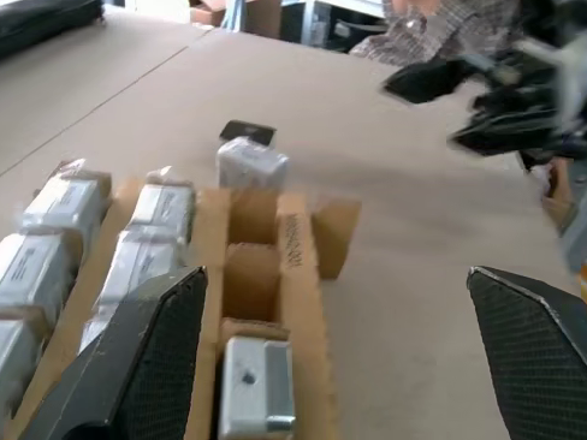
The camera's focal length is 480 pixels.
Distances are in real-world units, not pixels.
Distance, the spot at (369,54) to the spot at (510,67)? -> 66.8 centimetres
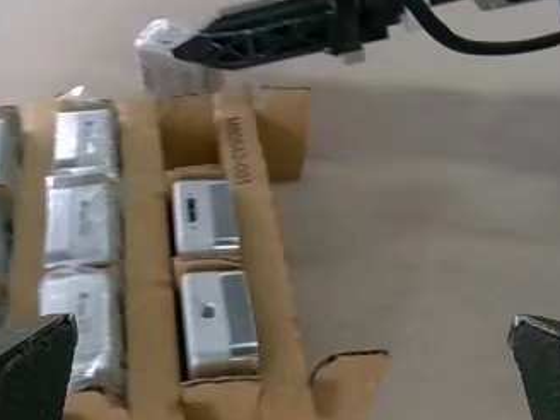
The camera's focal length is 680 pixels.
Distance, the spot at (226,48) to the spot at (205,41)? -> 1.0 centimetres
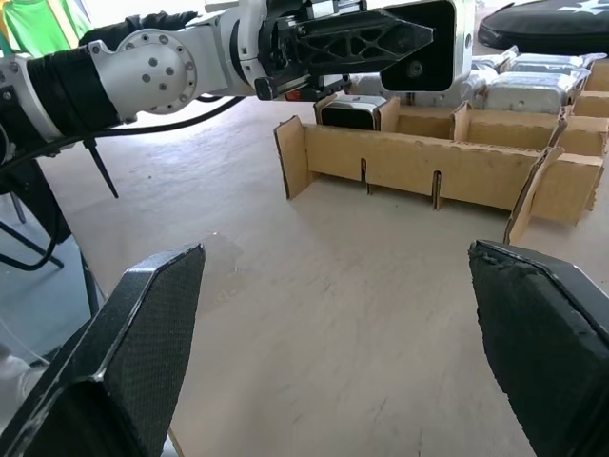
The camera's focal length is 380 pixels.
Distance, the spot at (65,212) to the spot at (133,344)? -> 29.9 centimetres
